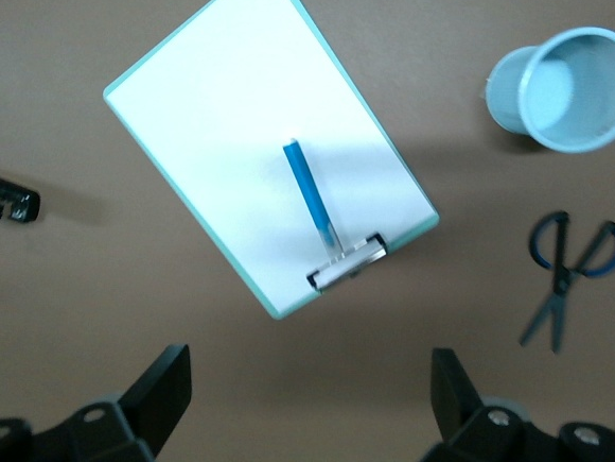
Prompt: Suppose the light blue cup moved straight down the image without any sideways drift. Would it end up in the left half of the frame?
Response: no

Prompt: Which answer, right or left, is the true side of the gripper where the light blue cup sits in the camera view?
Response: right

